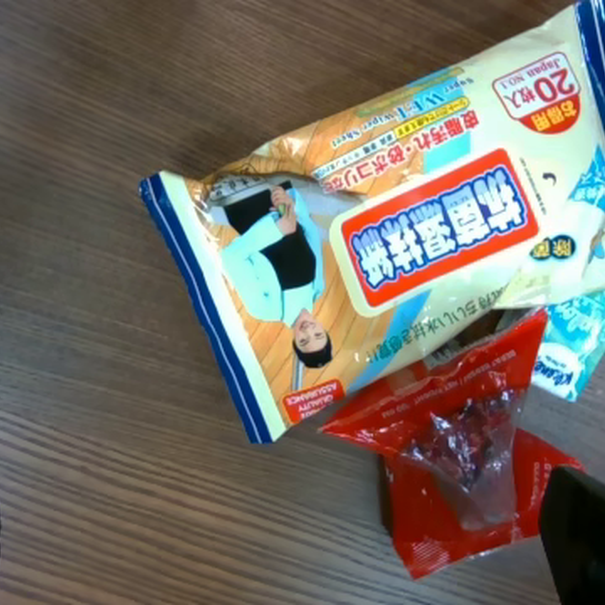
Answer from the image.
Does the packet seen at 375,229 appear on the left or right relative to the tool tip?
right

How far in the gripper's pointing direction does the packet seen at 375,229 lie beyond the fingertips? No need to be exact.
about 7 inches

